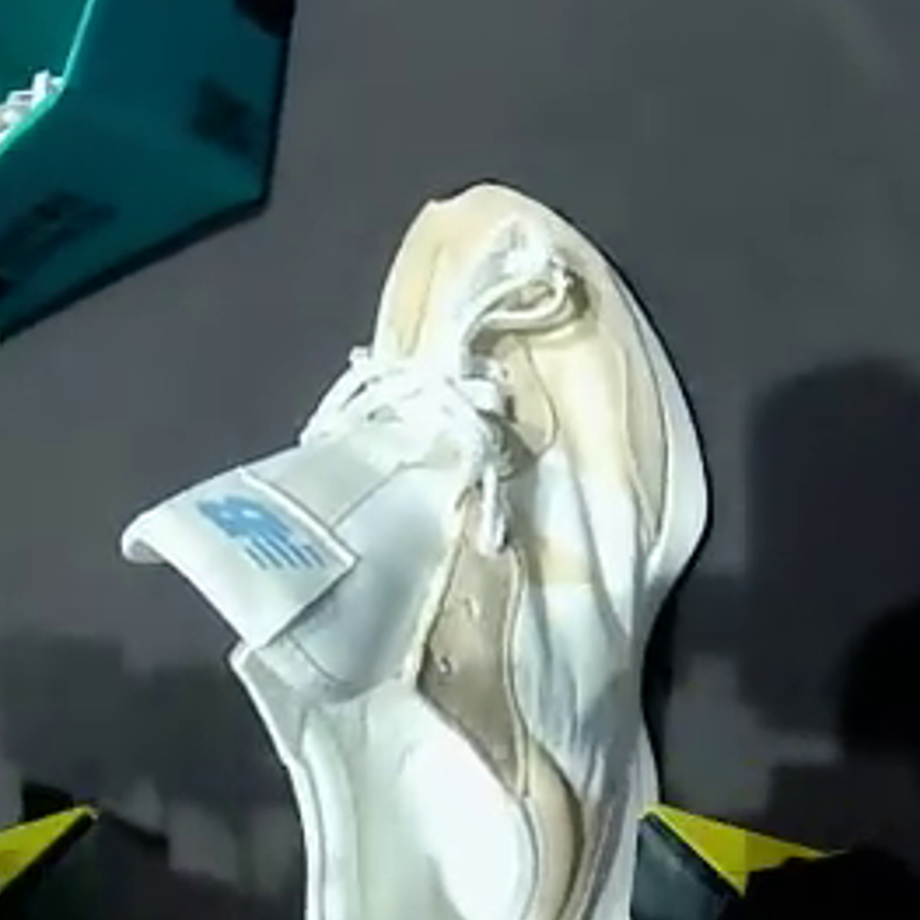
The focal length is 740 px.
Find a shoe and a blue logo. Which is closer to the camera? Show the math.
Shoe: at (442, 575), depth: about 17.0 cm
Blue logo: at (271, 536), depth: about 14.9 cm
Depths: 14.9 < 17.0
Closer: blue logo
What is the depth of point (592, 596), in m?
0.192
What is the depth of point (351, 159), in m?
0.348
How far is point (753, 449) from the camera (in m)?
0.223
